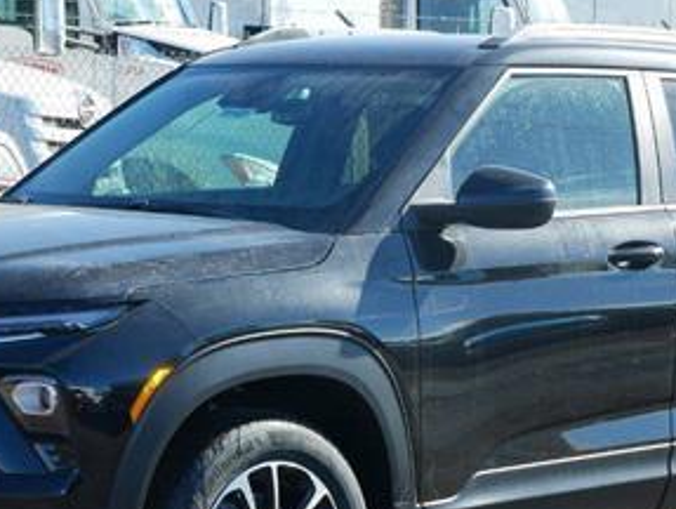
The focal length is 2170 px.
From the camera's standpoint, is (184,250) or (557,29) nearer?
(184,250)

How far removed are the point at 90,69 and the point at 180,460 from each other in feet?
37.2

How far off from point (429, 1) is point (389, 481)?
1505 cm

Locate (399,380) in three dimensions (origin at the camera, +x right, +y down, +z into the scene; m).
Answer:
(0.17, 0.34, 5.86)

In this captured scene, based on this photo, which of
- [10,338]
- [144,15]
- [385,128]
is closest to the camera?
[10,338]

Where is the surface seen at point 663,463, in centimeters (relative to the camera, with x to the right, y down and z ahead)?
(99, 63, 656)

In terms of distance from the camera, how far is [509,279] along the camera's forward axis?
6.15 metres

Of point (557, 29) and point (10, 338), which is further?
point (557, 29)

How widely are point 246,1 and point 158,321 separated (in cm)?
1969

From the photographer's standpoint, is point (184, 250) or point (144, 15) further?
point (144, 15)

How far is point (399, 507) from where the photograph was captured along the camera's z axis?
592 centimetres

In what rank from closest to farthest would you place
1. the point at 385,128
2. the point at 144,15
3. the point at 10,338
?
the point at 10,338 → the point at 385,128 → the point at 144,15

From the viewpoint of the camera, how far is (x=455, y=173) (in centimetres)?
624

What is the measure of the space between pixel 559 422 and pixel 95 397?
159 cm

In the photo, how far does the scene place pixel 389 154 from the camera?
618 cm

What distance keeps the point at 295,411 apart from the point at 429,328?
0.43 metres

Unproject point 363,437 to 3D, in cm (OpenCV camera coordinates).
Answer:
(7, 50, 594)

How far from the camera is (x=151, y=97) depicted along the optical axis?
281 inches

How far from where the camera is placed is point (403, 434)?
589 cm

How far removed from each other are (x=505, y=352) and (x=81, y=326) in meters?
1.35

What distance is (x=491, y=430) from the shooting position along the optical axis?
610cm

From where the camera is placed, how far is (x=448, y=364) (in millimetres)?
5968

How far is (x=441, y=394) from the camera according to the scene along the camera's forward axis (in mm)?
5960
